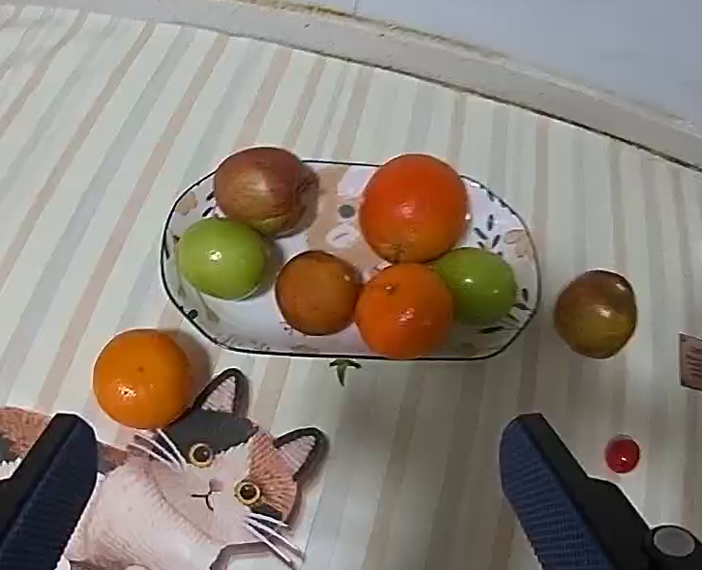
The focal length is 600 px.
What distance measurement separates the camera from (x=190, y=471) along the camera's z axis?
358mm

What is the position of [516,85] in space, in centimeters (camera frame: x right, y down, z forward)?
(16.2, -18.9, 53.2)

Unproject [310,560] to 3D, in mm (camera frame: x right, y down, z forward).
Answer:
(-22, 174, 344)

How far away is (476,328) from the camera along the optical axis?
0.42 metres

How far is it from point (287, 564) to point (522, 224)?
0.985 ft

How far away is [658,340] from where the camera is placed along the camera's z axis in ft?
1.49

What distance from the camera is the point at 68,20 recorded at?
52.3 cm

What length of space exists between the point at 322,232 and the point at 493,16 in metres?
0.25

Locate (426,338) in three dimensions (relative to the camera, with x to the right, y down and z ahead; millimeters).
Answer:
(47, 33, 365)

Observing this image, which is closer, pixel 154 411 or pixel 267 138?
pixel 154 411

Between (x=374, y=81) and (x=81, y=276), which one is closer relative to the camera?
(x=81, y=276)

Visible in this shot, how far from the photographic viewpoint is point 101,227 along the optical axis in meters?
0.43

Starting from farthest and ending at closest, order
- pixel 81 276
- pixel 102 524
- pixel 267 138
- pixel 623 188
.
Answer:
1. pixel 623 188
2. pixel 267 138
3. pixel 81 276
4. pixel 102 524

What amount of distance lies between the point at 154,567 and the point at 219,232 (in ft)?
0.72

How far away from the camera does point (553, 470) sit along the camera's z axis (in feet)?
0.32

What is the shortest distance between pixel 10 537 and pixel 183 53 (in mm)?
530

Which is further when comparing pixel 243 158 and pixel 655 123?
pixel 655 123

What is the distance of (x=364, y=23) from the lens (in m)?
0.51

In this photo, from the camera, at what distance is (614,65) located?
49.5cm

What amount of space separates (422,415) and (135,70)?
39.7cm

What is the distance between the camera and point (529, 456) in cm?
10.5

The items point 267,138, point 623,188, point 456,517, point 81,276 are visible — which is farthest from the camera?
point 623,188

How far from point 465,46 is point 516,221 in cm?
18.6
